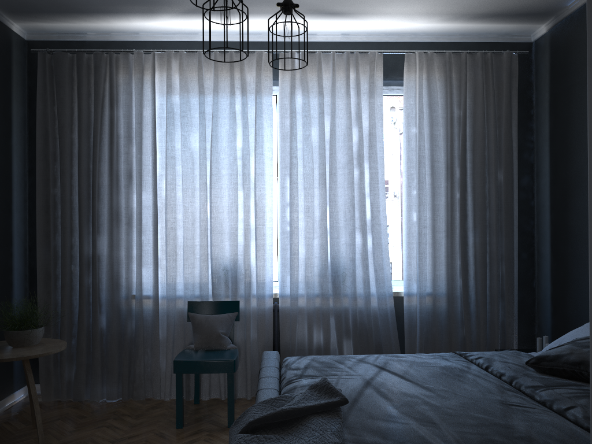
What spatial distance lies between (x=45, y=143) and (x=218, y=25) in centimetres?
226

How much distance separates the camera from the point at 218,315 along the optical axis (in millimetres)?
3880

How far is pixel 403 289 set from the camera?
417 centimetres

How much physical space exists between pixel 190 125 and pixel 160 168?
1.38 feet

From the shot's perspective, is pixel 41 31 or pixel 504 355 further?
pixel 41 31

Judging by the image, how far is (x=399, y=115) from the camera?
4.58 meters

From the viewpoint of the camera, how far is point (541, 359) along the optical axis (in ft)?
8.30

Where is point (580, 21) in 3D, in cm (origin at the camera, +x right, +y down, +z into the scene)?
(207, -152, 373)

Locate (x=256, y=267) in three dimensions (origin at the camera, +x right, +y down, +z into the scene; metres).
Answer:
(-0.31, 0.30, 4.07)

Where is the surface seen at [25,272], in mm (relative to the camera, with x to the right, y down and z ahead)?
(-2235, 346, 4239)

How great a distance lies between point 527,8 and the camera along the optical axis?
12.6 feet

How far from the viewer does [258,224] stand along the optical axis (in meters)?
4.07

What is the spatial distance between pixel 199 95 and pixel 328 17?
3.88 feet

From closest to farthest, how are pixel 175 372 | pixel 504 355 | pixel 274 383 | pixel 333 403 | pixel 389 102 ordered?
pixel 333 403 < pixel 274 383 < pixel 504 355 < pixel 175 372 < pixel 389 102

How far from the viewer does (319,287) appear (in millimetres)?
4111

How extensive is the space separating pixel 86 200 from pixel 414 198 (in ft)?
8.64

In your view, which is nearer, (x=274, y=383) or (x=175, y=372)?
(x=274, y=383)

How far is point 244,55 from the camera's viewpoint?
4085 mm

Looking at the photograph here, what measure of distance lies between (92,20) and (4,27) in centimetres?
65

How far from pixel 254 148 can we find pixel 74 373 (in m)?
2.28

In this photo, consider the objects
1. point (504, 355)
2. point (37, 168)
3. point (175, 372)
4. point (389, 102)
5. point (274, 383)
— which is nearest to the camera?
point (274, 383)

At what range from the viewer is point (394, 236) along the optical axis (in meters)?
4.58

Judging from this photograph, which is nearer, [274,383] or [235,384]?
[274,383]
